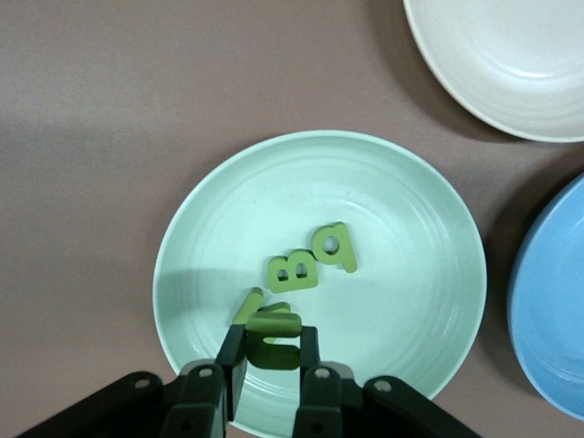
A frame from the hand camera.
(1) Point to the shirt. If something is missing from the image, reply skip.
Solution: skip
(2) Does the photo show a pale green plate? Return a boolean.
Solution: true
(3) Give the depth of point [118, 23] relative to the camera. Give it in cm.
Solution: 19.5
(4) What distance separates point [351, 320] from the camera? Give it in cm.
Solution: 23.6
